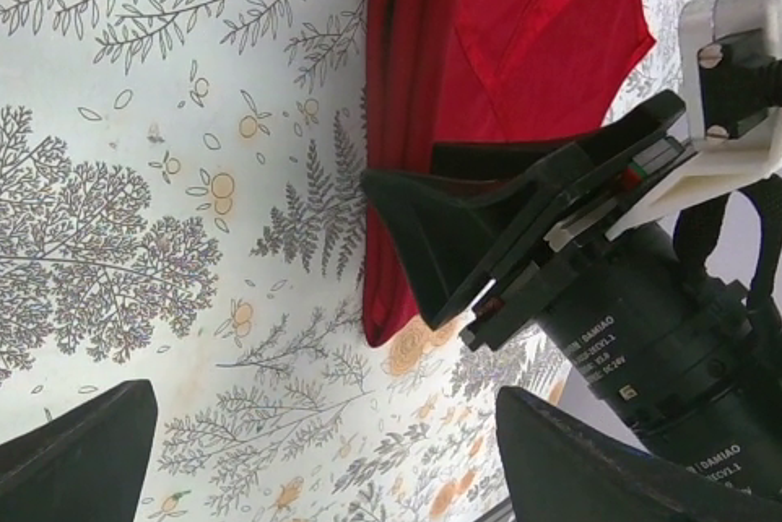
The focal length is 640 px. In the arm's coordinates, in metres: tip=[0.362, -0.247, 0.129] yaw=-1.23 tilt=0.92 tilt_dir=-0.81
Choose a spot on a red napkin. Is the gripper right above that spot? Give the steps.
Red napkin: at (509, 31)
Spot straight below the gripper: (75, 267)
Error right in the picture ≈ 0.258 m
Error up in the picture ≈ 0.049 m
Picture right, in the arm's axes = (cos(yaw), sin(yaw)) = (cos(-1.23), sin(-1.23)) = (0.334, -0.942)
Picture up, in the arm's axes = (-sin(yaw), cos(yaw)) = (0.942, 0.334)
Move = error right · picture right + error up · picture up = 0.258 · (0.334, -0.942) + 0.049 · (0.942, 0.334) = (0.132, -0.227) m
Goal = tip + move = (0.362, -0.247) + (0.132, -0.227) = (0.494, -0.474) m
Distance to move = √(0.132² + (-0.227)²) = 0.263 m
Lined up (within 0.02 m)? 0.263 ≥ 0.02, so no
